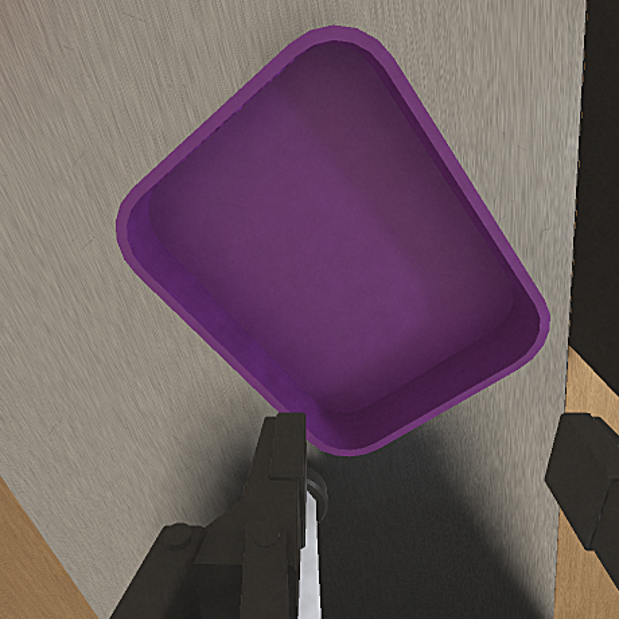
Depth of the bin at (335, 248) from the viewer?
38.1 cm.
I'm trying to tell which is farther from the camera, the surface at (275, 26) or the surface at (183, 229).
The surface at (183, 229).
Which is closer to the camera if you compare the surface at (486, 548) and the surface at (205, 156)?
The surface at (205, 156).
Estimate how far from the lens the surface at (69, 16) is.
31.1 cm.
Tell me which of the surface at (334, 596) and the surface at (248, 298) sits nearer to the lens.
The surface at (248, 298).
In the actual world, the bin at (335, 248) is how far from the surface at (334, 596)?
46.1 cm.
